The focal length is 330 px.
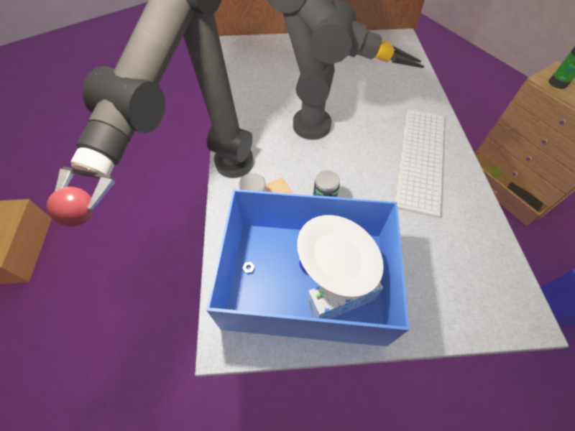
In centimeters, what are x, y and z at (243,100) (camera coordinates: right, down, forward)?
(-16.6, -43.0, 124.4)

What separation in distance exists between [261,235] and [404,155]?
1.772 feet

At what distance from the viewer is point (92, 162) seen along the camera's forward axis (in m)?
0.551

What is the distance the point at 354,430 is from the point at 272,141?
1.283m

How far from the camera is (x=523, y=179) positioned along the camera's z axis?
1944 millimetres

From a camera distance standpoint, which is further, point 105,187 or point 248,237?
point 248,237

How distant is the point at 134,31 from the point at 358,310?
758mm

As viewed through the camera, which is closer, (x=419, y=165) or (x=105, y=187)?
(x=105, y=187)

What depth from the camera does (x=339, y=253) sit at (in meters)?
0.768

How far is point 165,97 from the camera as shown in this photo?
2.611m

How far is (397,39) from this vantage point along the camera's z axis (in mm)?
1459

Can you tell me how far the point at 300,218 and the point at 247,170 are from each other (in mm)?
268

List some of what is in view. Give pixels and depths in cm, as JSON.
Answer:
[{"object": "plate", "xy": [340, 256], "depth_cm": 76.5}, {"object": "keyboard", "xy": [421, 164], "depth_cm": 106.3}, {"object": "ball", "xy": [69, 207], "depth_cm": 52.4}, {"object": "jar", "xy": [326, 184], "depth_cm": 91.0}]

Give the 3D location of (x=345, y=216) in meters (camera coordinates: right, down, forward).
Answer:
(0.151, 0.003, 0.865)

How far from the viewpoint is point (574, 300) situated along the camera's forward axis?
145.0 cm

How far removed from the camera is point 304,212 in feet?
2.841

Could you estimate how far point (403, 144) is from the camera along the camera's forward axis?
1108 millimetres

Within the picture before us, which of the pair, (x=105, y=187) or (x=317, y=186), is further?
(x=317, y=186)
